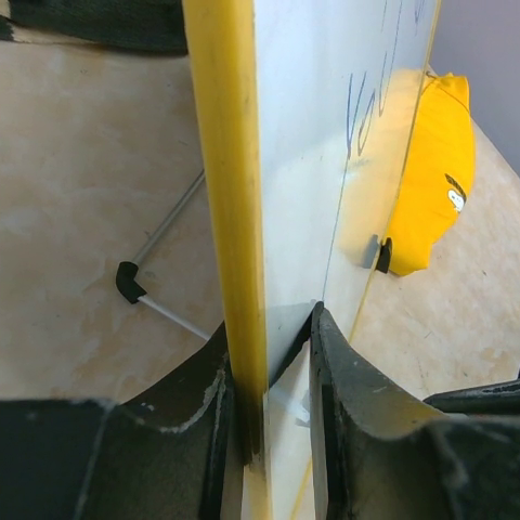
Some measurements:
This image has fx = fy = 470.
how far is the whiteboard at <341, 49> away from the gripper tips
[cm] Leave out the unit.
8.1
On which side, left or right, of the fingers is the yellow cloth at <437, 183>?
right
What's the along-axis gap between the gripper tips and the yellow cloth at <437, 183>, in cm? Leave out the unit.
27.9
